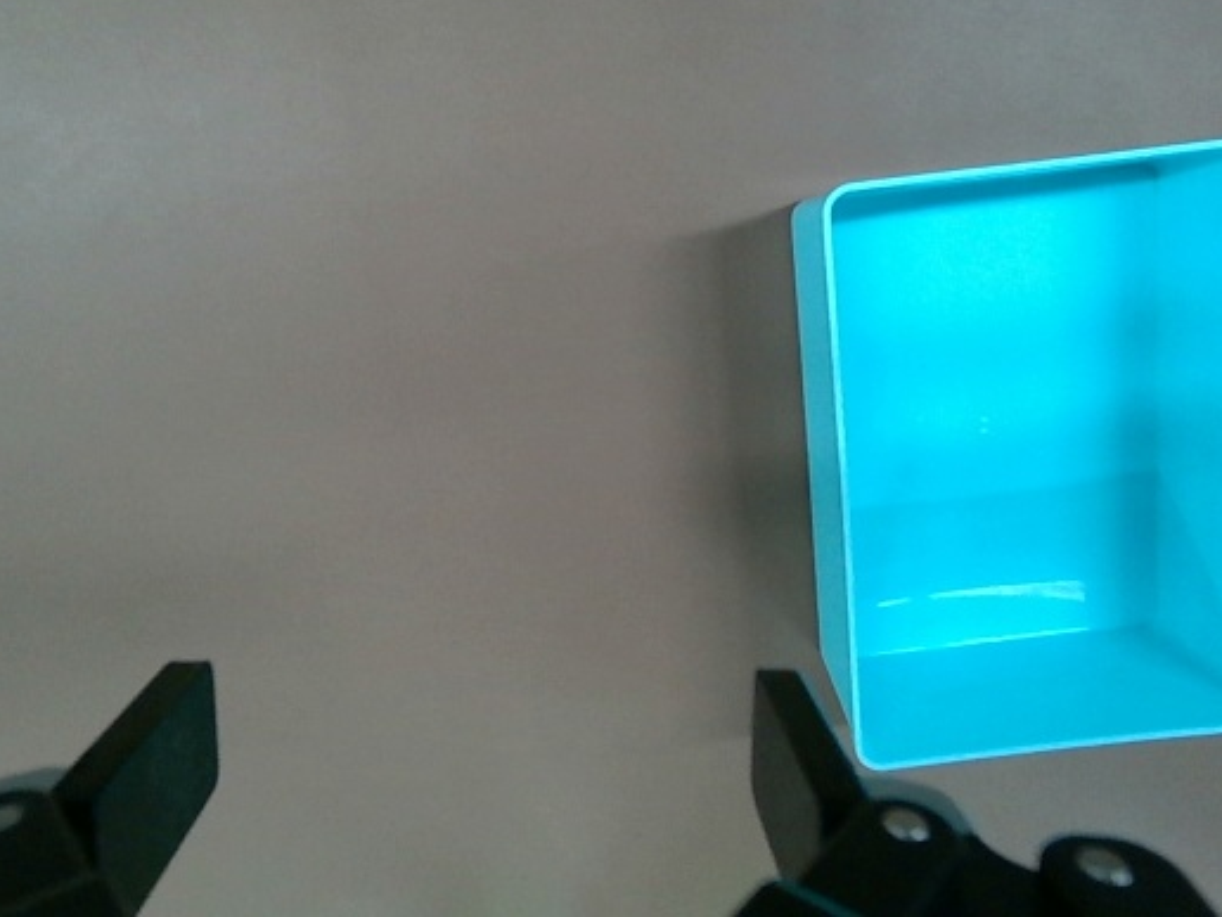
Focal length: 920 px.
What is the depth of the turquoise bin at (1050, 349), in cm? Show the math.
Actual span ≈ 33.3 cm
Edge pixels: (1046, 162), (1085, 744)
Apparent span = √((1085 − 1046)² + (744 − 162)²) = 583 px
Depth = focal length × actual span / apparent span = 920 × 33.3 / 583 = 52.5 cm
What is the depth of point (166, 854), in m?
0.13
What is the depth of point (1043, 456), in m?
0.58
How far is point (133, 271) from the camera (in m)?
0.55
